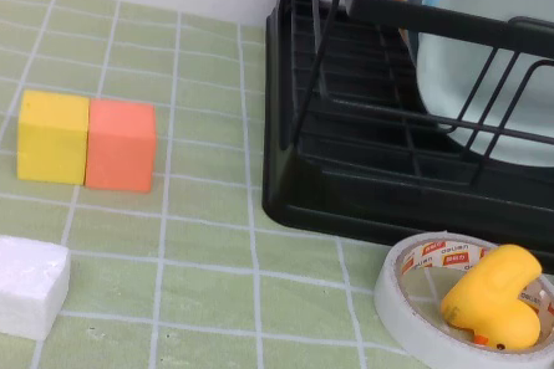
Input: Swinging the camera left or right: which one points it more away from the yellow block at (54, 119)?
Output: Right
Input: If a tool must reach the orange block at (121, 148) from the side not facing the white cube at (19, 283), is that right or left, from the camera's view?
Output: Right
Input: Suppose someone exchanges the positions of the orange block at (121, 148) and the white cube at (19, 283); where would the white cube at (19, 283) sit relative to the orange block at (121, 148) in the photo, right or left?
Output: Right
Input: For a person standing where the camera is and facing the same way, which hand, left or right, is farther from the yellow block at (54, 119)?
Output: Right
